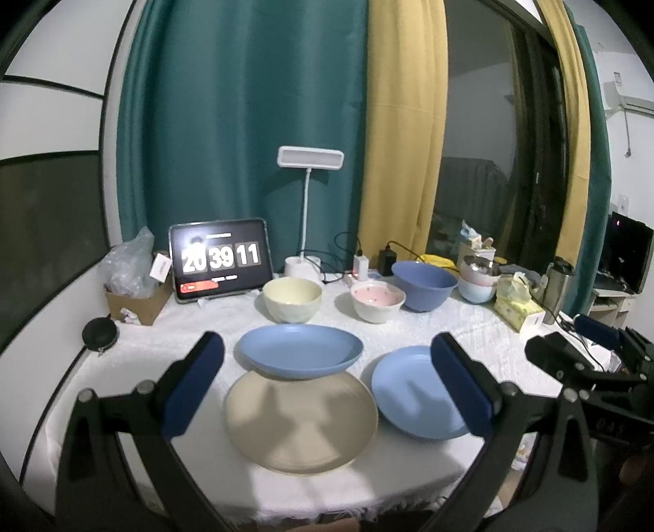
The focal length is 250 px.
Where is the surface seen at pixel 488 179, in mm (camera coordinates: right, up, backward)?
(918, 483, -1145)

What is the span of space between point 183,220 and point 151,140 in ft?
0.77

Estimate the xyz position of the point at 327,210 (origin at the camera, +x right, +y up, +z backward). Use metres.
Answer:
(0.004, 0.145, -0.660)

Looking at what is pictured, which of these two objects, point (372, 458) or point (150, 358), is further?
point (150, 358)

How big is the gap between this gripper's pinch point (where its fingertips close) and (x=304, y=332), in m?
0.34

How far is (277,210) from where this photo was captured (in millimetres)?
626

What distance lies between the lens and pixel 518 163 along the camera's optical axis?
1.04m

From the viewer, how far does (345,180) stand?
0.65 meters

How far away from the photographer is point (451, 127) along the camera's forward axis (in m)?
1.01

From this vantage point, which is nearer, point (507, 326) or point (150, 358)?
point (150, 358)

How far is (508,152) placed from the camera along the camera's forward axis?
107.4cm

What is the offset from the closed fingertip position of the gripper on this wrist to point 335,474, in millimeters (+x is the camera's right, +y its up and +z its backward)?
(12, -198, -78)

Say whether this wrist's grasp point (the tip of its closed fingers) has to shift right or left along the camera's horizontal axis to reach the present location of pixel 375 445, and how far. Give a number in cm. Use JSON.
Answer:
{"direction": "right", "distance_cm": 6.2}

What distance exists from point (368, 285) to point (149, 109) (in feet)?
2.33

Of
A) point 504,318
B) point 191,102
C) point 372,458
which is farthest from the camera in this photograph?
point 504,318

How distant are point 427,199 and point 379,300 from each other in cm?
32.5

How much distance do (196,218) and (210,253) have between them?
12.3cm

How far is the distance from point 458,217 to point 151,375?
1251mm

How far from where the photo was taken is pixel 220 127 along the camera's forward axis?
52.0 cm

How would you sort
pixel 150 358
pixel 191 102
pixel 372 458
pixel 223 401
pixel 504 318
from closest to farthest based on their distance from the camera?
1. pixel 372 458
2. pixel 223 401
3. pixel 150 358
4. pixel 191 102
5. pixel 504 318

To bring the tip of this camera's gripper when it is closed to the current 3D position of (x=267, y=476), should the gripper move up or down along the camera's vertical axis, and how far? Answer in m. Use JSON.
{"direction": "down", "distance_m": 0.198}

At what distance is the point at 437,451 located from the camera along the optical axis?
8.94 inches

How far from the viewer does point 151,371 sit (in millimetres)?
310

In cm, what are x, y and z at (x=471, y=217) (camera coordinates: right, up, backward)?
(81.8, 26.6, -122.0)

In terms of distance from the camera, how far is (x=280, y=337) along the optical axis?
0.43 m

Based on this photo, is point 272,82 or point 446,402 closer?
point 446,402

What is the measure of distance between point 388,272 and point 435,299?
0.621 feet
